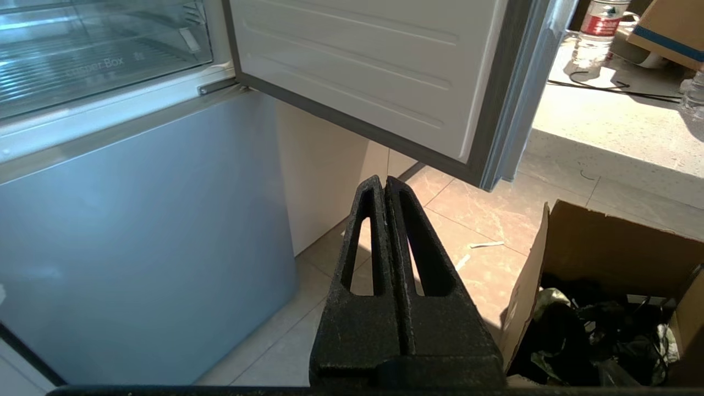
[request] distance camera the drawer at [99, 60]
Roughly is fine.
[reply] Around 24 in.
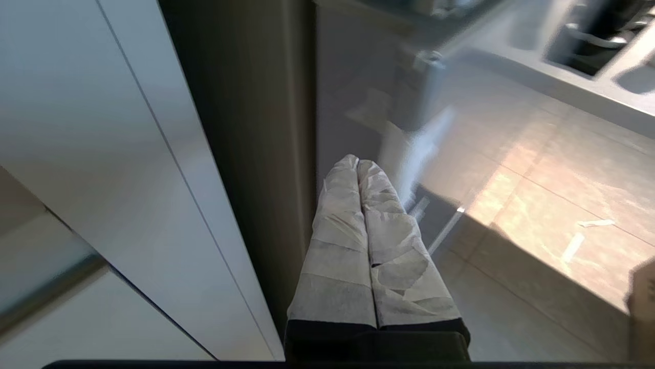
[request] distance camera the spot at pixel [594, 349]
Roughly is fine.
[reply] Around 42 in.
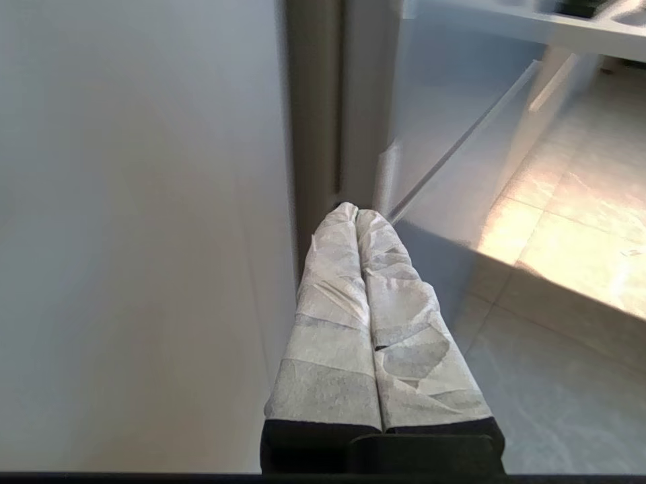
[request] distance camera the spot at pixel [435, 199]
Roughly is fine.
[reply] Around 23 in.
